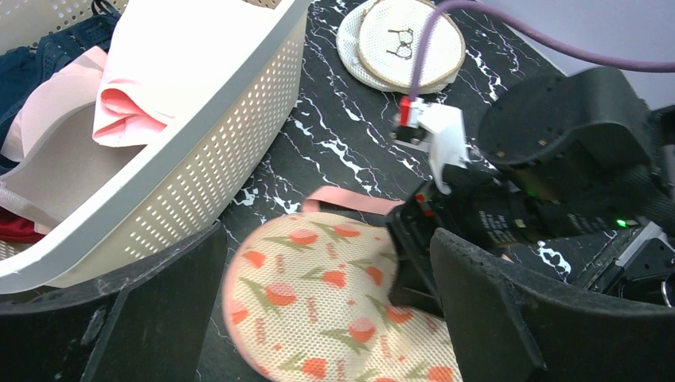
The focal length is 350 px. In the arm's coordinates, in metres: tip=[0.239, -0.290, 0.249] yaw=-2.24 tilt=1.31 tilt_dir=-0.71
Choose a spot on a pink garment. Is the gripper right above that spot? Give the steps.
Pink garment: pixel (66, 91)
Where the gripper would land: (302, 297)
Offset right in the image: about -0.214 m
Offset up in the image: about 0.157 m
Image right, in the arm's axes = (cos(yaw), sin(yaw)) = (cos(-2.24), sin(-2.24)) = (-0.620, -0.784)
Image up, in the arm's axes = (-sin(yaw), cos(yaw)) = (0.784, -0.620)
Move = offset right * image right + offset up * image up = -0.214 * (-0.620, -0.784) + 0.157 * (0.784, -0.620) = (0.256, 0.070) m
Target = tip + move = (0.239, -0.290) + (0.256, 0.070) = (0.495, -0.220) m
Distance to move = sqrt(0.256^2 + 0.070^2) = 0.265 m
Lined up (within 0.02 m)? 0.265 >= 0.02, so no
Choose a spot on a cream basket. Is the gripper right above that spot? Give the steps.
Cream basket: pixel (162, 199)
Where the gripper would land: (302, 297)
Offset right in the image: about -0.109 m
Offset up in the image: about 0.058 m
Image right, in the arm's axes = (cos(yaw), sin(yaw)) = (cos(-2.24), sin(-2.24)) = (-0.620, -0.784)
Image up, in the arm's axes = (-sin(yaw), cos(yaw)) = (0.784, -0.620)
Move = offset right * image right + offset up * image up = -0.109 * (-0.620, -0.784) + 0.058 * (0.784, -0.620) = (0.113, 0.049) m
Target = tip + move = (0.239, -0.290) + (0.113, 0.049) = (0.352, -0.241) m
Distance to move = sqrt(0.113^2 + 0.049^2) = 0.123 m
Lined up (within 0.02 m)? 0.123 >= 0.02, so no
